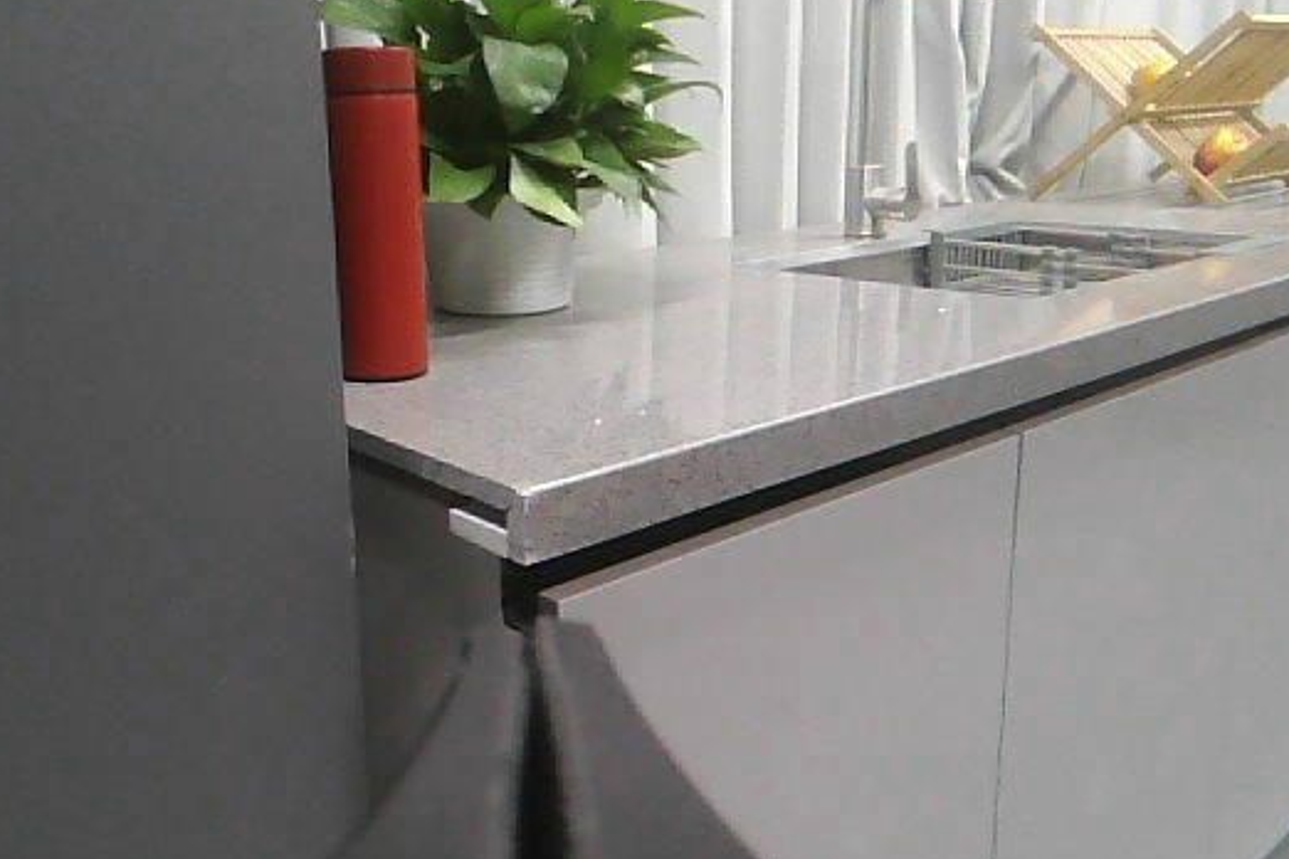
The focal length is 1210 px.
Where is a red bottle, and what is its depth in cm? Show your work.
Position in the image: (371, 102)
Opposite edges: (369, 49), (390, 379)
Size in the image = sqrt((390 - 369)**2 + (379 - 49)**2) = 331 px
Real size ~ 24.0 cm
Depth = focal length * real size / size in the image = 1210 * 24.0 / 331 = 87.7 cm
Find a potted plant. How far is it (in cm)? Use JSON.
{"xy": [542, 77], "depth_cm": 102.0}
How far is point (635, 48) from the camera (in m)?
1.126
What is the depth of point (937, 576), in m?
0.936
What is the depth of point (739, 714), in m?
0.801
